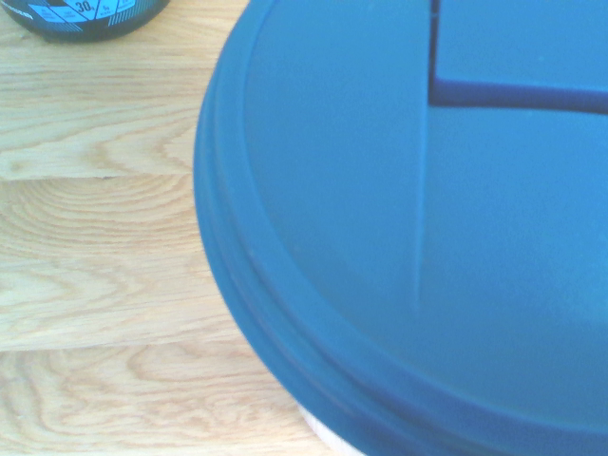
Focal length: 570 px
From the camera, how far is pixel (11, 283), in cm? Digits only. 32
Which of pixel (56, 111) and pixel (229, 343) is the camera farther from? pixel (56, 111)
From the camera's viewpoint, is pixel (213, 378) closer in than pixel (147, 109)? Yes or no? yes
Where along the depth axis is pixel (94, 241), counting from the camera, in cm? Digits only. 33
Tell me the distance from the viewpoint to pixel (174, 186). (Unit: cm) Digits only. 35
